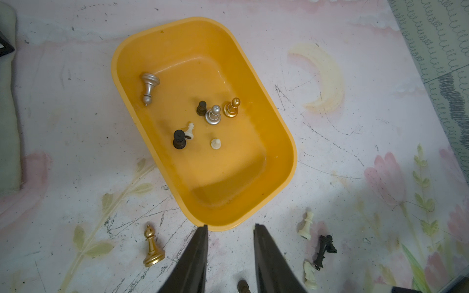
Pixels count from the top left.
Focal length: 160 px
- how far the orange-yellow storage box located at (228, 172) from gripper fingers
(Unit: inches) Just the number.
= 6.4
- If we only count the gripper's forward direction, how far is the gold bishop located at (152, 247) from the fingertips (inches)? Just the number.
= 2.6
- Lateral offset, tool tip to the gold bishop located at (152, 247) (inches)? Just the number. Use signs: + is right.
= -3.8
